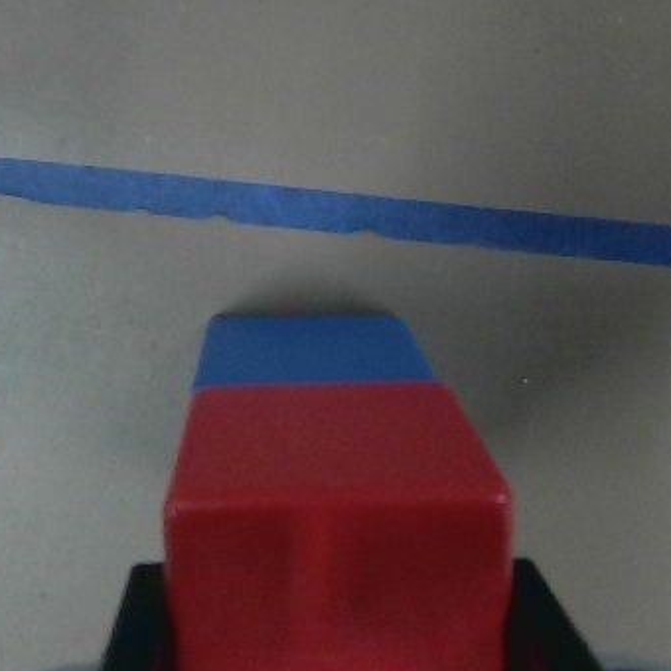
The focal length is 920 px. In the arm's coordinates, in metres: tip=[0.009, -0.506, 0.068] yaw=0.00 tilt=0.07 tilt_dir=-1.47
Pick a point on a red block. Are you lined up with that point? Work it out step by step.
Red block: pixel (336, 541)
Where the gripper would land: (330, 613)
Offset right in the image ≈ 0.000 m
Offset up in the image ≈ 0.025 m
Image right, in the arm's axes = (cos(yaw), sin(yaw)) = (cos(0.00), sin(0.00)) = (1.000, 0.000)
Image up, in the arm's axes = (-sin(yaw), cos(yaw)) = (0.000, 1.000)
Move = offset right × image right + offset up × image up = 0.000 × (1.000, 0.000) + 0.025 × (0.000, 1.000) = (0.000, 0.025) m
Goal = tip + move = (0.009, -0.506) + (0.000, 0.025) = (0.009, -0.481) m
Length of the move = √(0.000² + 0.025²) = 0.025 m
Lined up (within 0.02 m)? 0.025 ≥ 0.02, so no
